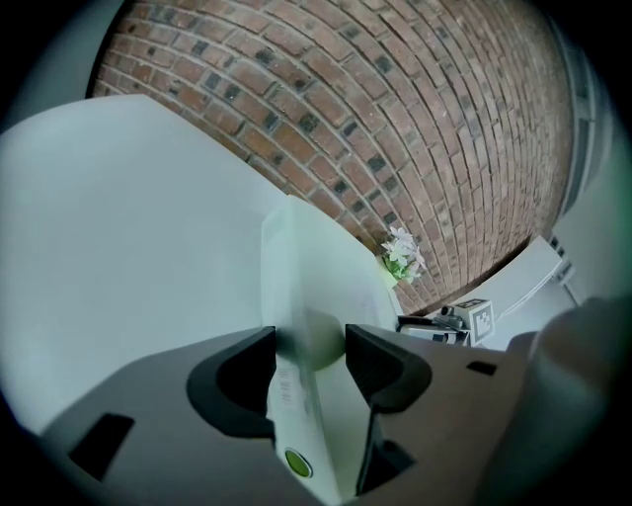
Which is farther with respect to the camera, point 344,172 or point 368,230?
point 368,230

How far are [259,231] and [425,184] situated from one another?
48.8 cm

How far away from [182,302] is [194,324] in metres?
0.024

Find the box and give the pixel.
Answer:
(317, 288)

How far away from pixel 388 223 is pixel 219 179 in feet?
1.625

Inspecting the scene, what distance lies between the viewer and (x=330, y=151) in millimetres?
329

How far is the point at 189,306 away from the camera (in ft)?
0.383

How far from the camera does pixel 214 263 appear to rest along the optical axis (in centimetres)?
16.1

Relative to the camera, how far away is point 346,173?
366mm

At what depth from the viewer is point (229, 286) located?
0.162 m

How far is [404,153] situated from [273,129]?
0.343 m

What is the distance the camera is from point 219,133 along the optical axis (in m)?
0.278

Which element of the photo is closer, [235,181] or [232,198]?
[232,198]

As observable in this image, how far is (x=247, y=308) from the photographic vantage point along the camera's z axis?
164 mm

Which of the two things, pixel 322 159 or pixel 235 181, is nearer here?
pixel 235 181

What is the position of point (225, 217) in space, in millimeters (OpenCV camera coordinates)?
(-135, -53, 205)

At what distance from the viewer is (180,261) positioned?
129 millimetres

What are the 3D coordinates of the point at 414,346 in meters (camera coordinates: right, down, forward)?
(0.045, 0.042, 0.053)
